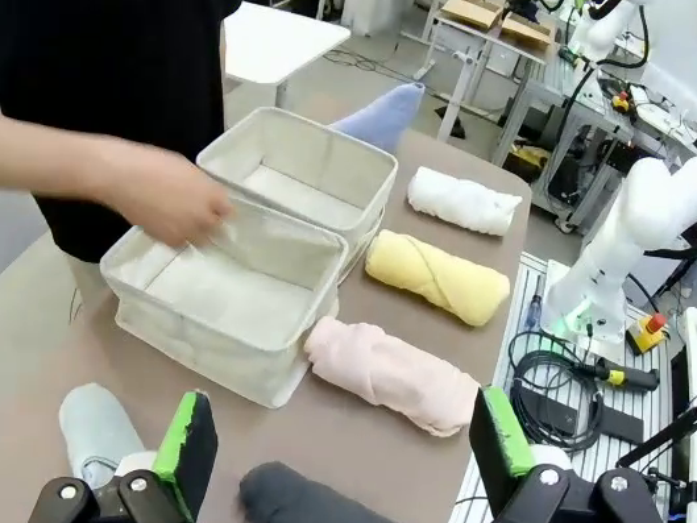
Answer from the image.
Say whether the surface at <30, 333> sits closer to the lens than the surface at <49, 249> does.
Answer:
Yep.
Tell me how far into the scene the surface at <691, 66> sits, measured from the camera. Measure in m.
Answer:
Roughly 1.82 meters from the viewpoint.
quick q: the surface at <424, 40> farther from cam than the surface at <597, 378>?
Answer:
Yep.
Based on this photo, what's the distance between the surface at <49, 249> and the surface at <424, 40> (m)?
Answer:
Approximately 3.77 meters.
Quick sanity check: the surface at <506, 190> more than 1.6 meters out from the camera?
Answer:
Nope.
